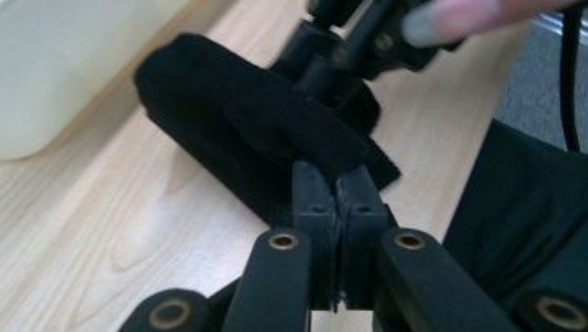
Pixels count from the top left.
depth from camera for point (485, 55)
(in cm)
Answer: Point (485, 55) sits about 22.1cm away.
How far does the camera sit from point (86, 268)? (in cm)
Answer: 16.2cm from the camera.
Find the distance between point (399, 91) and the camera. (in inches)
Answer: Roughly 8.2in.
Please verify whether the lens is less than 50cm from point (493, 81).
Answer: Yes.
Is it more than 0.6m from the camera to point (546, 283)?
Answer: No.
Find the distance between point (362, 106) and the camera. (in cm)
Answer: Roughly 17.3cm from the viewpoint.
